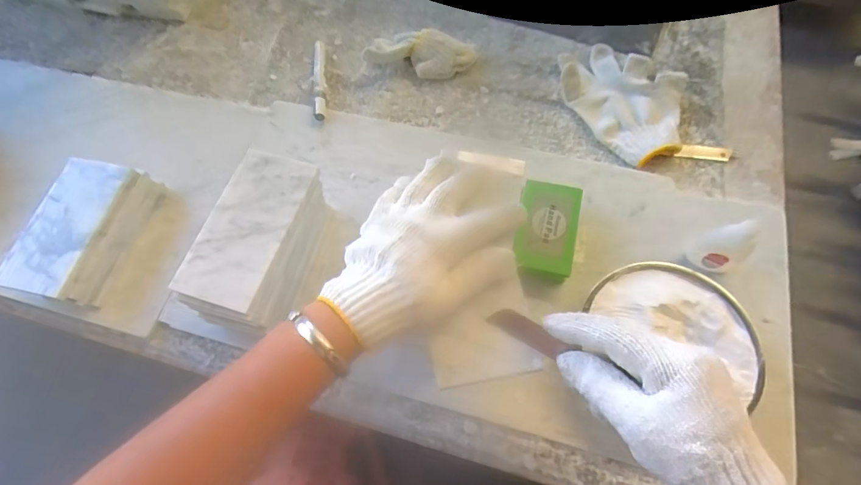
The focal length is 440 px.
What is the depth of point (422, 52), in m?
0.554
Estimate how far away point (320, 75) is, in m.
0.567
